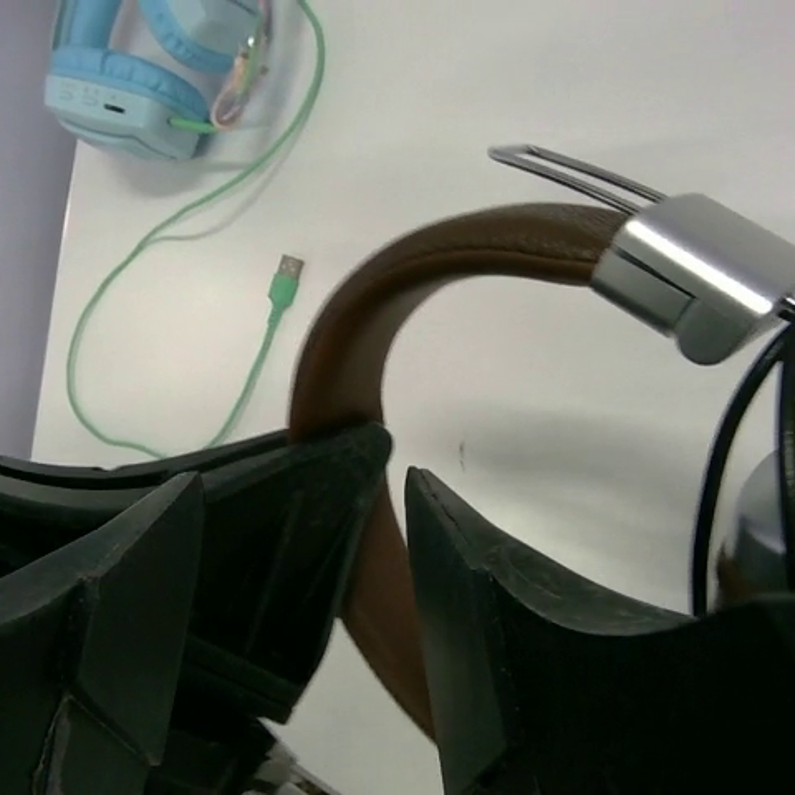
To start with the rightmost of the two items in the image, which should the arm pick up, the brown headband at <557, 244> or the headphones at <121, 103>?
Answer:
The brown headband.
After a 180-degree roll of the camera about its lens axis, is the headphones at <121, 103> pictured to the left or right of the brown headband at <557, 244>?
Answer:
Right.
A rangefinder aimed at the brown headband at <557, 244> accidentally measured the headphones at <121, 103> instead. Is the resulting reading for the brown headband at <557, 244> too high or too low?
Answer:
Too high.
